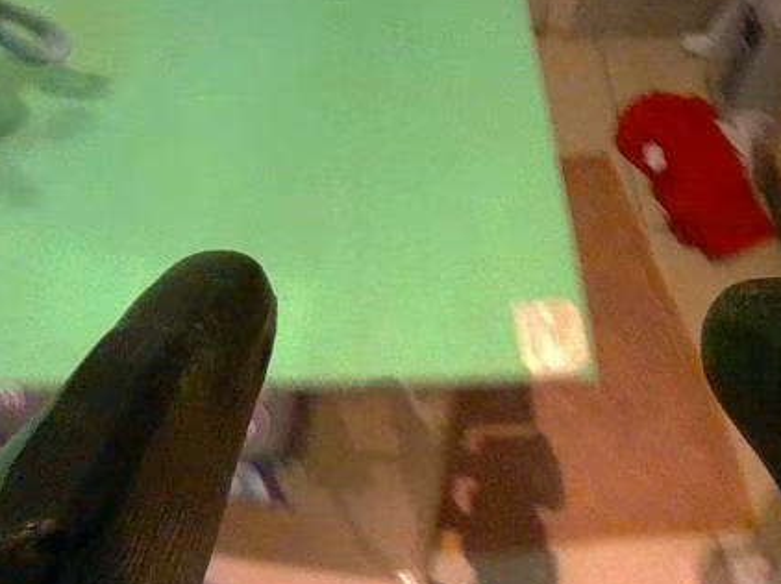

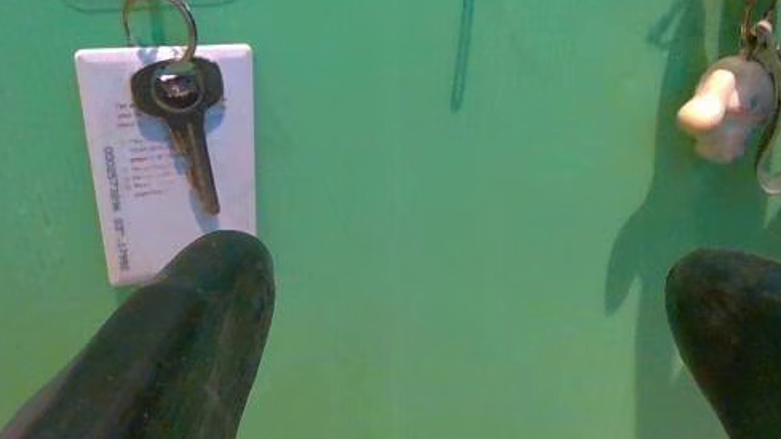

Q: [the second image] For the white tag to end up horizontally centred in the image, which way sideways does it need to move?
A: right
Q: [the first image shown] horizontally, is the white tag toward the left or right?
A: right
